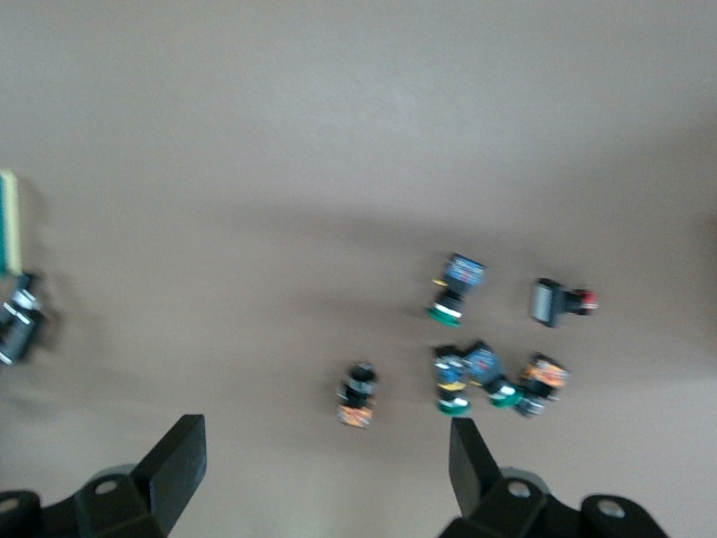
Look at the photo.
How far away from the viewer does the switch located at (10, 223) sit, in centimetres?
50.2 centimetres
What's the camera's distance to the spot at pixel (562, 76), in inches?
17.7 inches
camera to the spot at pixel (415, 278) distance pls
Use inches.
20.0 inches
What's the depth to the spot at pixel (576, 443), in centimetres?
55.3 centimetres
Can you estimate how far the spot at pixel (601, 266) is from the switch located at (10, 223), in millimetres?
688 millimetres
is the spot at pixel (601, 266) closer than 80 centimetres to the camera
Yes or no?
yes
